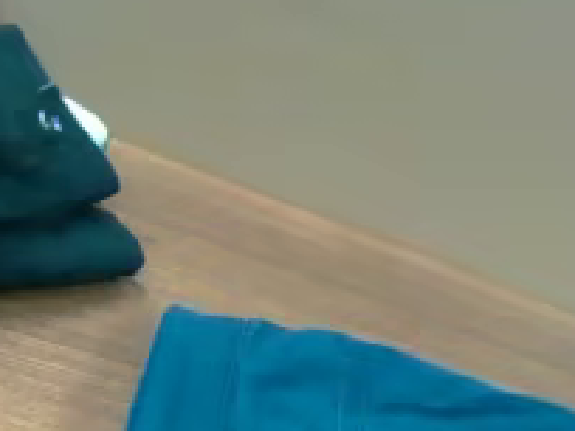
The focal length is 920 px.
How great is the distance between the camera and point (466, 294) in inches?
24.44

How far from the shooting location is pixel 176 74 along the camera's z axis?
0.590 m

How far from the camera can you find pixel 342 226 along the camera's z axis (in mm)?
634

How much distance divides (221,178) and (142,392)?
296mm

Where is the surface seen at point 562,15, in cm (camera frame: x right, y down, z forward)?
(16.6, -12.1, 57.3)

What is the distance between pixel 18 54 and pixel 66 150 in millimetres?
66

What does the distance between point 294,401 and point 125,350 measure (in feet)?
0.286

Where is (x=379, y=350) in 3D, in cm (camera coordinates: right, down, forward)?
(4.1, 6.2, 41.6)

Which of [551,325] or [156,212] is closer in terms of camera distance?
[156,212]

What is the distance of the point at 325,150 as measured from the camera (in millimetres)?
616

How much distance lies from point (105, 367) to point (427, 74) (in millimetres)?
300

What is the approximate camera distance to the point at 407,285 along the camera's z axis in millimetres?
596

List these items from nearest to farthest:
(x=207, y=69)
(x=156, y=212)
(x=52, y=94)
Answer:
(x=52, y=94) → (x=156, y=212) → (x=207, y=69)

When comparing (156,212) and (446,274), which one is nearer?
(156,212)

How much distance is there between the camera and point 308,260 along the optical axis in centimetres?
57.0

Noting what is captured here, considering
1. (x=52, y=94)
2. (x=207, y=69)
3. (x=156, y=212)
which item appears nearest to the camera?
(x=52, y=94)

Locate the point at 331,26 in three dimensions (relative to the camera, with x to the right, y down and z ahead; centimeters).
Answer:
(2.6, -11.6, 57.7)

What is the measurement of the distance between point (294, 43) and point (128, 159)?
128 millimetres

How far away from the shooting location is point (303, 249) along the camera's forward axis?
0.578 meters

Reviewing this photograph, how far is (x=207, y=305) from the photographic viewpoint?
0.475 meters

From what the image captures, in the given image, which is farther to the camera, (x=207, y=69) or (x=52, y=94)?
(x=207, y=69)

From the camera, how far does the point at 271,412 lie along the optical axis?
36.2 centimetres

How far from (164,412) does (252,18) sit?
309mm
